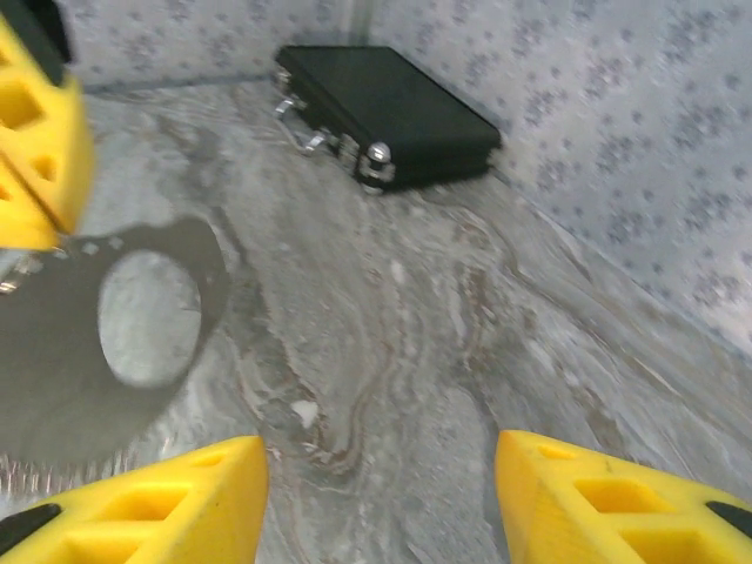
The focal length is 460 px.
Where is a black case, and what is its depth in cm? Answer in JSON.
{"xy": [397, 132], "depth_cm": 52.7}
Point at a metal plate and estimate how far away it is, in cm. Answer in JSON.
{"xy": [68, 414], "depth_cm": 29.5}
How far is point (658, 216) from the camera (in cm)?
51.3
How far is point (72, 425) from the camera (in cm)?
29.0
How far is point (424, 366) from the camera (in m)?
0.381
